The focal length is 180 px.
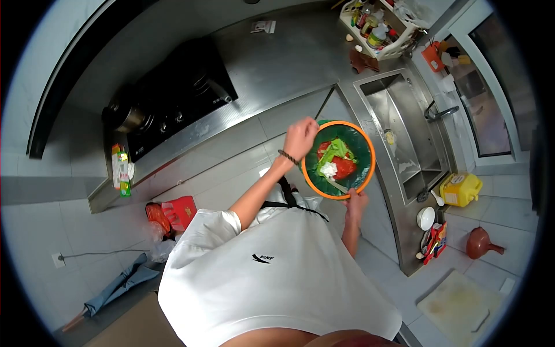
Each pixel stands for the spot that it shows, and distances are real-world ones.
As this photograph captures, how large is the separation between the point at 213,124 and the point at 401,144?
1087 mm

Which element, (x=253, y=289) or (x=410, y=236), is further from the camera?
(x=410, y=236)

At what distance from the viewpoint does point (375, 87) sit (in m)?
0.800

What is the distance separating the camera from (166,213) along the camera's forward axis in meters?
1.259

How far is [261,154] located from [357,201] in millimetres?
1147

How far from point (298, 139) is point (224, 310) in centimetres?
39.1

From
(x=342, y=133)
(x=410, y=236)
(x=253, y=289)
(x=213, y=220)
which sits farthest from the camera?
(x=410, y=236)

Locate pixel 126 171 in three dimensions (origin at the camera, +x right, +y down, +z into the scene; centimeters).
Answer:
(-80.9, 0.6, 75.6)

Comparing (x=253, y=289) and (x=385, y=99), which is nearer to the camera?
(x=253, y=289)

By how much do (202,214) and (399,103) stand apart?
1.187 meters

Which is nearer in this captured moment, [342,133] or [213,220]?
[213,220]

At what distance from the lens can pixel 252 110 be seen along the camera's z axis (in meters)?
0.760

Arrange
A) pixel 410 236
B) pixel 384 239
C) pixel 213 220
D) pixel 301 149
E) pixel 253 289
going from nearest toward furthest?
pixel 253 289 < pixel 213 220 < pixel 301 149 < pixel 410 236 < pixel 384 239

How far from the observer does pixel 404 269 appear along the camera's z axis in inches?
26.35

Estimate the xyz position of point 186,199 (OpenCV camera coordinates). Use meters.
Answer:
(-0.743, 0.259, 1.422)

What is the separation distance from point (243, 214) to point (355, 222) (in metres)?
0.310

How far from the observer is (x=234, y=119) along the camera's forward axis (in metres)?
0.765

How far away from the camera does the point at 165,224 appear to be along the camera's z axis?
1.293 metres

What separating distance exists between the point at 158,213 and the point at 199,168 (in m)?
0.562

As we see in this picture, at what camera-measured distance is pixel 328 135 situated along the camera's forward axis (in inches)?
20.92

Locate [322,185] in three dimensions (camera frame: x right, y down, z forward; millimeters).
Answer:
(164, 49, 556)

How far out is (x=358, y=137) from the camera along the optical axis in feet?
1.688

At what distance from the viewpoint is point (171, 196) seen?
1.559 metres
